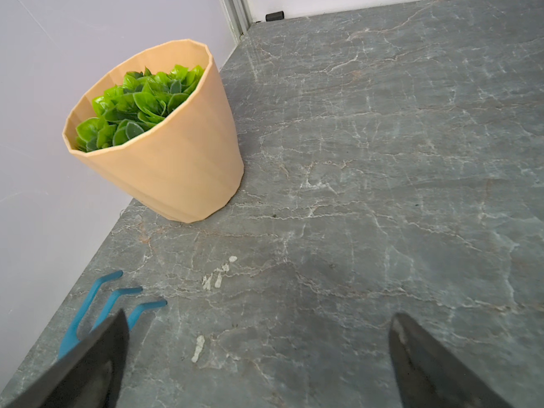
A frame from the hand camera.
Give a pixel on a pot, and its distance along the optical axis in inches. Not visible? Then just say 'unknown'.
<175, 162>, 8.3 inches

